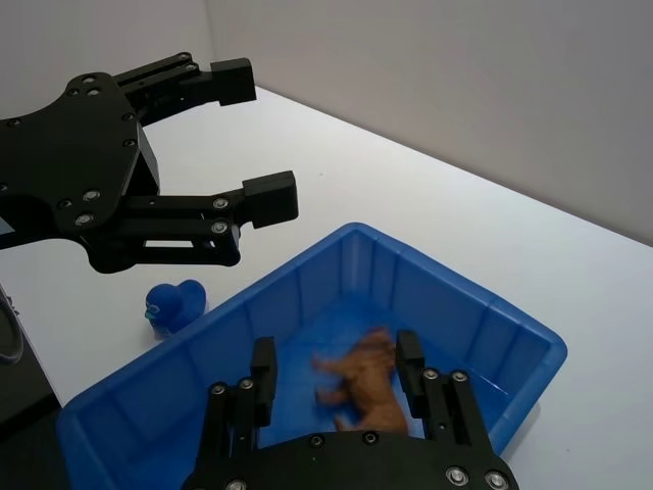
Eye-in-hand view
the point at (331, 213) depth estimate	47 cm.
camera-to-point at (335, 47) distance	60 cm.
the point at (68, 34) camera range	63 cm.
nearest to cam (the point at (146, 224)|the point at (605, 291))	The point at (146, 224).
